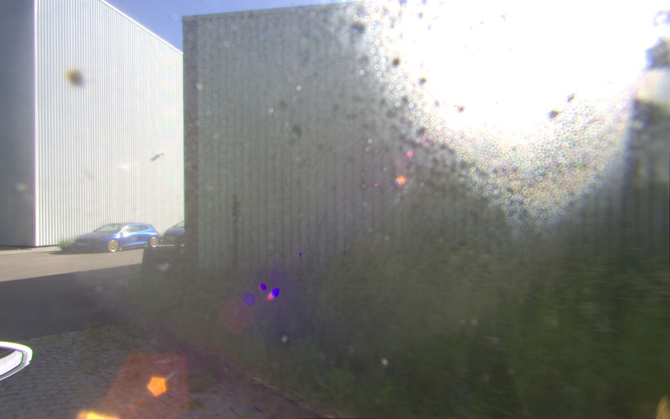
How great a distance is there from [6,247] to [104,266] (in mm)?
11024

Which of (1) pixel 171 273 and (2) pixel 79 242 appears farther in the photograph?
(2) pixel 79 242

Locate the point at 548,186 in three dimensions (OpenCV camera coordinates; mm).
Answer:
(3551, -467, 5724)

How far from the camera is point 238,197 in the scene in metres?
7.24

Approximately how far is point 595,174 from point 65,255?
18014 millimetres

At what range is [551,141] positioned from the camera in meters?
5.69

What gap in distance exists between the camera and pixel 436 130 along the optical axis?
6186mm

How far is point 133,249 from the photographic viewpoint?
17.4 meters

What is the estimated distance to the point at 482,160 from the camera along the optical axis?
19.6 ft

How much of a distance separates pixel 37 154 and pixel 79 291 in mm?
14998

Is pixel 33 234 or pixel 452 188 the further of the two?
pixel 33 234

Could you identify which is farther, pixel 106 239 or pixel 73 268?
pixel 106 239

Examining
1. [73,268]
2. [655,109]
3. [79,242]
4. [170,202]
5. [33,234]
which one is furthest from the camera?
[170,202]

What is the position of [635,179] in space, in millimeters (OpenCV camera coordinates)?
(4731, -547, 5393)

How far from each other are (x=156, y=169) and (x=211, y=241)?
2114 cm

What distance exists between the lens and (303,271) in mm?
5785

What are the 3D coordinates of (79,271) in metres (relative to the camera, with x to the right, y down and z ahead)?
(-7.56, 1.58, 10.11)

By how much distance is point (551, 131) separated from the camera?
568 centimetres

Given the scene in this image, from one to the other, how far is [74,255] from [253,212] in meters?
11.7

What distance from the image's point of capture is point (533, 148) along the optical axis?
574 cm

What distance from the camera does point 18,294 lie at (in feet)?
22.3

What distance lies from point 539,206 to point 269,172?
5.00 m

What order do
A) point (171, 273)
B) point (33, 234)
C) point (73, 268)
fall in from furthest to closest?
point (33, 234) → point (73, 268) → point (171, 273)
